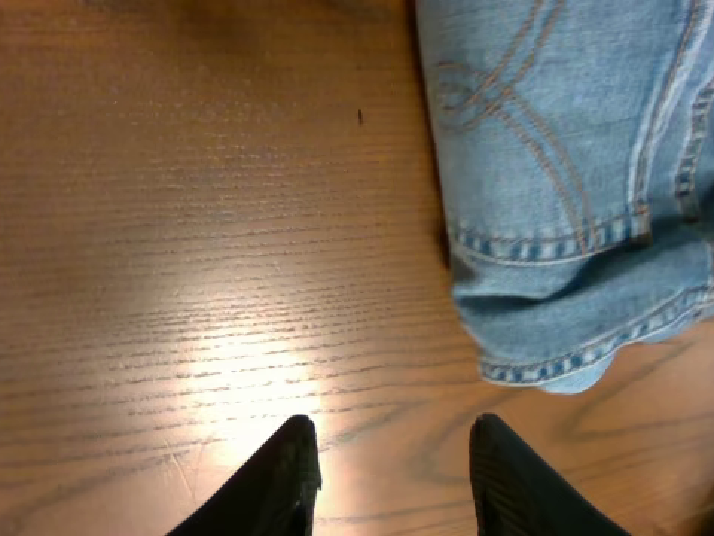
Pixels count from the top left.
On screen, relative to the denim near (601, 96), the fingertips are lower.
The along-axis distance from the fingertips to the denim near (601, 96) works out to 123 millimeters.
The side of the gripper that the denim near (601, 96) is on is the right.
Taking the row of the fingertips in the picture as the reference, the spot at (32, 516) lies below it.
